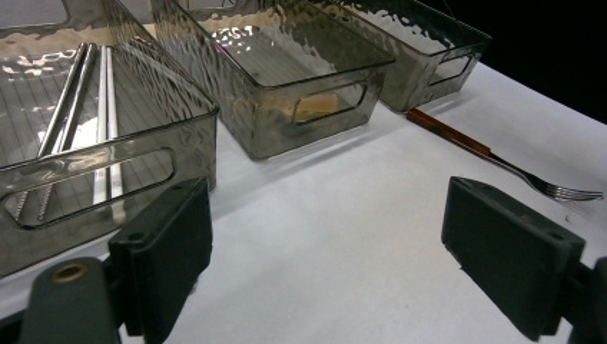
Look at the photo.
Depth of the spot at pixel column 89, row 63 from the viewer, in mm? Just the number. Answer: 328
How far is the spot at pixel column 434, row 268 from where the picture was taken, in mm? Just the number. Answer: 233
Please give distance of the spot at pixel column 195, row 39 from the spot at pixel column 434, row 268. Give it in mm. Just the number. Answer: 288
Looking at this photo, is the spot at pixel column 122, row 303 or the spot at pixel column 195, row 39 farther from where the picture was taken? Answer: spot at pixel column 195, row 39
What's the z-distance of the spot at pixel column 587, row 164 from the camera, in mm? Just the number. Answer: 371
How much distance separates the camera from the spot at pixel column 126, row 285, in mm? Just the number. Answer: 64
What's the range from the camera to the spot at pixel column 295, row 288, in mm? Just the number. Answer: 203
